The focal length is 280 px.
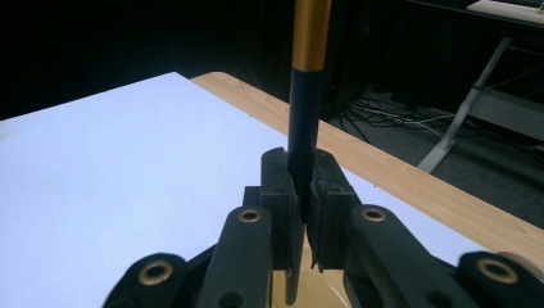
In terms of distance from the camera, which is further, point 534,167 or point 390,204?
point 534,167

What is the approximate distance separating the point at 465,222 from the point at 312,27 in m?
0.338

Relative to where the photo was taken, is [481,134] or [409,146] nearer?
[409,146]

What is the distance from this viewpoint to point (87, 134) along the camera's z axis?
1.140ft

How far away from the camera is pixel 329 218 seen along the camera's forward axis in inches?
3.10

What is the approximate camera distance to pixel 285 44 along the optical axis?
135.9 centimetres

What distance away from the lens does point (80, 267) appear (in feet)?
0.718

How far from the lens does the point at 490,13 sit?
0.797 metres

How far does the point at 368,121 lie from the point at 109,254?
1.757m

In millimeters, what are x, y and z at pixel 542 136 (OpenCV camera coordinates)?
(1237, -78, 1268)

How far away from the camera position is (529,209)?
130.4 centimetres

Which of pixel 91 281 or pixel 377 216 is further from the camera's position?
pixel 91 281

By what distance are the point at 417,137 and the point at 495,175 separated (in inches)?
16.94

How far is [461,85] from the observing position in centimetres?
169.7

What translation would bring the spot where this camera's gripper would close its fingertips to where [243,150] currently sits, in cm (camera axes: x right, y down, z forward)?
(-4.4, -1.0, 23.8)

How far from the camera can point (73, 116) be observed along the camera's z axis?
373mm

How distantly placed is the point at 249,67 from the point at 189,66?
0.331 m

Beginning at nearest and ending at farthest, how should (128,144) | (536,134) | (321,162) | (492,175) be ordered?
(321,162) < (128,144) < (536,134) < (492,175)

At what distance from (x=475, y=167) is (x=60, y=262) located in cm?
181.8

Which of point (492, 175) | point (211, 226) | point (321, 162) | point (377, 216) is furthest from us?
point (492, 175)

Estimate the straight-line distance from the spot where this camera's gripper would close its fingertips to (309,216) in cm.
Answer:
2.7

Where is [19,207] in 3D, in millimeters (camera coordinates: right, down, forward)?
(-233, 50, 256)

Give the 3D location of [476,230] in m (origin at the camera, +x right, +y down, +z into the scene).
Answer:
(0.226, 0.084, 0.305)

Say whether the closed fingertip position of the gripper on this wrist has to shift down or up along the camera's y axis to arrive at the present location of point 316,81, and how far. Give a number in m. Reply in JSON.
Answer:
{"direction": "up", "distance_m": 0.027}

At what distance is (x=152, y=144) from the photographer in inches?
13.50

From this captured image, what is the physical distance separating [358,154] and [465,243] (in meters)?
0.165

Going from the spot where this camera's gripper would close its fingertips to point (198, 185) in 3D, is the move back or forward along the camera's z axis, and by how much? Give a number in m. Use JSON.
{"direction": "forward", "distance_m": 0.185}
